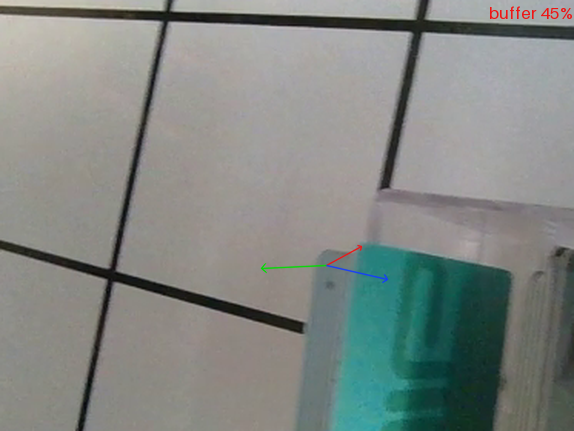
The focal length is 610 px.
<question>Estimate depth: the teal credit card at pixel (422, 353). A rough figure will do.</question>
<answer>The distance between the lens and the teal credit card at pixel (422, 353) is 0.11 meters.</answer>
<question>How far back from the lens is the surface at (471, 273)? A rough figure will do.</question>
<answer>From where the picture was taken, the surface at (471, 273) is about 0.12 meters away.</answer>
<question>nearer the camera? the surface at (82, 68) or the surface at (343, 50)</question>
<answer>Comparing the surface at (82, 68) with the surface at (343, 50), the nearer to the camera is the surface at (343, 50).</answer>
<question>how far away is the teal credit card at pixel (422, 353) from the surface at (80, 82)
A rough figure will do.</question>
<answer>As the crow flies, the surface at (80, 82) to the teal credit card at pixel (422, 353) is 0.19 meters.</answer>
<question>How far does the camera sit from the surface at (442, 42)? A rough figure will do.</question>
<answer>In camera coordinates, the surface at (442, 42) has a depth of 0.19 meters.</answer>
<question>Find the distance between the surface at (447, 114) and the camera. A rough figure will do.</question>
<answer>From the lens, the surface at (447, 114) is about 0.18 meters away.</answer>
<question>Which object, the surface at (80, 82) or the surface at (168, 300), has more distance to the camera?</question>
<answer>Seen from the camera, of the surface at (80, 82) and the surface at (168, 300) the further one is the surface at (80, 82).</answer>
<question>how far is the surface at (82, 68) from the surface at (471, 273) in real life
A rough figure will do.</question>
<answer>The vector from the surface at (471, 273) to the surface at (82, 68) has a length of 0.19 meters.</answer>
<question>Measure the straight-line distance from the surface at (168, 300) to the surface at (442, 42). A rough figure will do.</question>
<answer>Measured in 3D, the distance from the surface at (168, 300) to the surface at (442, 42) is 0.13 meters.</answer>
